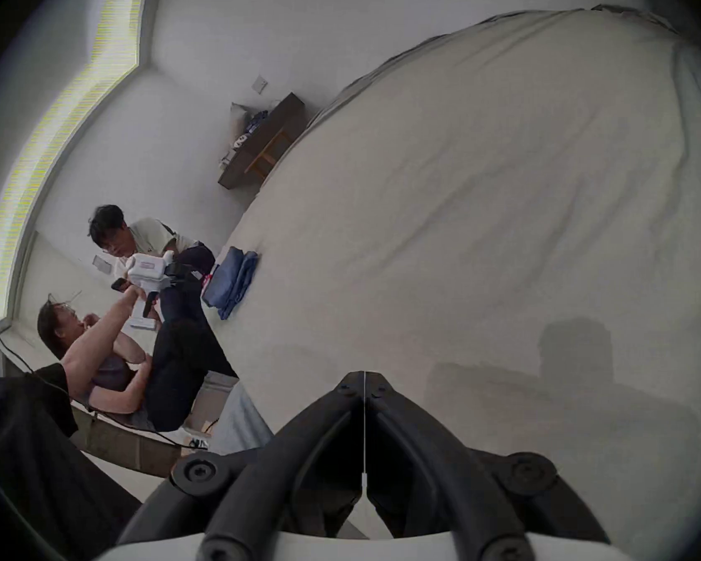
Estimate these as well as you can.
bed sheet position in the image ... (506, 217)
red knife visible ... No.
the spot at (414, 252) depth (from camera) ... 227 mm.
